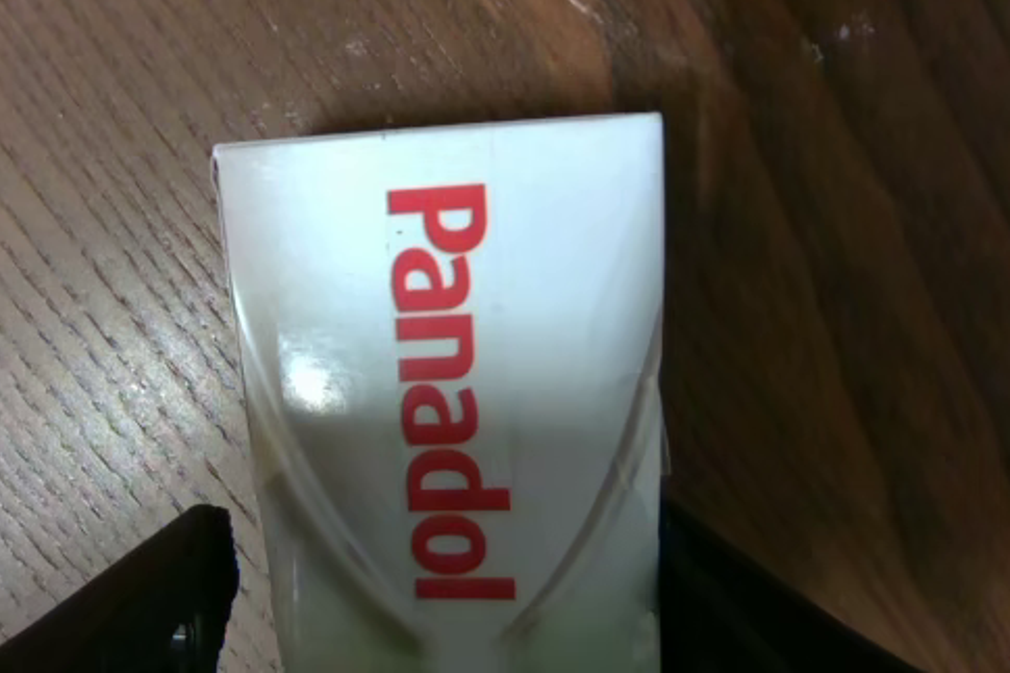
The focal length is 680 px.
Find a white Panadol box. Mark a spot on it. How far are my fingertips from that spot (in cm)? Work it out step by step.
Where the fingertips would meet: at (410, 538), depth ≈ 9.5 cm
White Panadol box: at (444, 382), depth ≈ 7.5 cm
Ahead = object depth - fingertip depth = 7.5 - 9.5 = -2.0 cm
Right of the fingertips ≈ 0.4 cm
Down from the fingertips ≈ -2.5 cm
Total distance = √(ahead² + right² + down²) = √((-2.0)² + 0.4² + (-2.5)²) = 3.2 cm
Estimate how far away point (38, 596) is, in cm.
11.4
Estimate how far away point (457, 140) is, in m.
0.074
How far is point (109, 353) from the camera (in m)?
0.108
